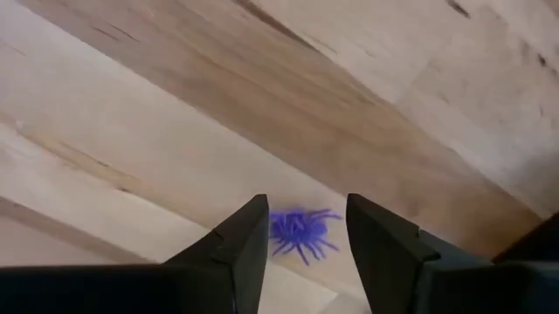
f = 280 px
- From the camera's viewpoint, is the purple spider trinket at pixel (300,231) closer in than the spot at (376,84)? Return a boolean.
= False
